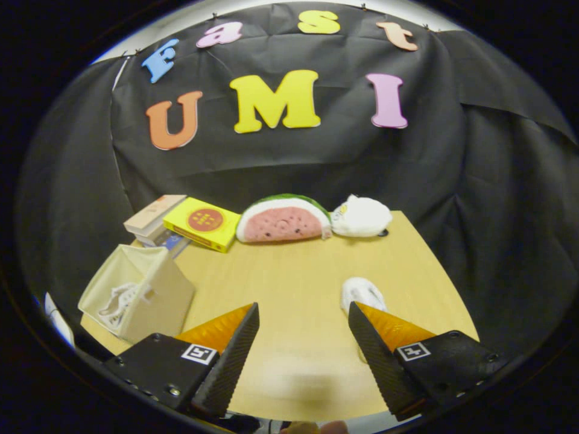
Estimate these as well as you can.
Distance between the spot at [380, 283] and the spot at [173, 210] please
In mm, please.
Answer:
731
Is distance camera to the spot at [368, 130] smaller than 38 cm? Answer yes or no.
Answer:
no
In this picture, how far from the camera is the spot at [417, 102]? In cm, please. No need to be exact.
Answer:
54
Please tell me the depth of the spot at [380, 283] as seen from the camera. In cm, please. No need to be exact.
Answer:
42
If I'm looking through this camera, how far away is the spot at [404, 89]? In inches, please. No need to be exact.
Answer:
20
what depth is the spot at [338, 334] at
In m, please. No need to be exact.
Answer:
0.31
